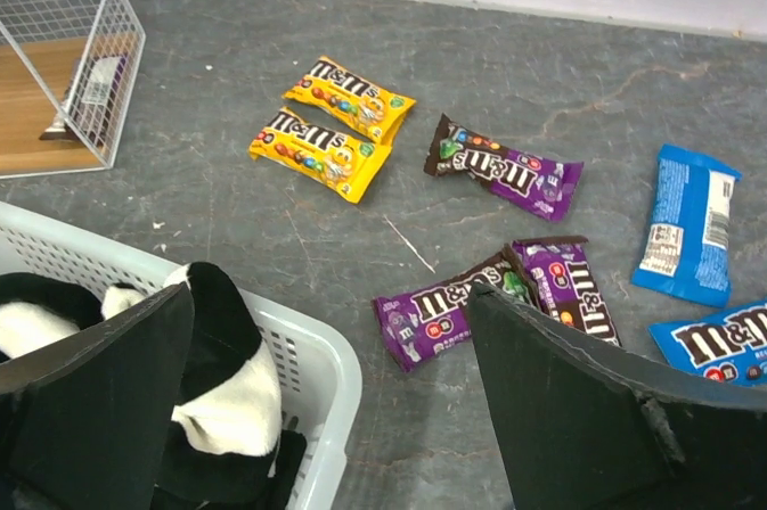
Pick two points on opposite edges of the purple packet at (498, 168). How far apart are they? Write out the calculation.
True span ≈ 12.7 cm
Endpoints: (430, 144), (572, 194)
Span in pixels = √((572 − 430)² + (194 − 144)²) = 151 px
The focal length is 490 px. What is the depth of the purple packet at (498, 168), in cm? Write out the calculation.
Depth = focal length × true span / span in pixels = 490 × 12.7 / 151 = 41.2 cm
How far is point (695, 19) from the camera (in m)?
0.515
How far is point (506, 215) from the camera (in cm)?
42.8
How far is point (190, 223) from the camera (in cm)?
45.5
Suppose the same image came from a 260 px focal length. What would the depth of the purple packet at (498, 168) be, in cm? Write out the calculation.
Depth = focal length × true span / span in pixels = 260 × 12.7 / 151 = 21.9 cm
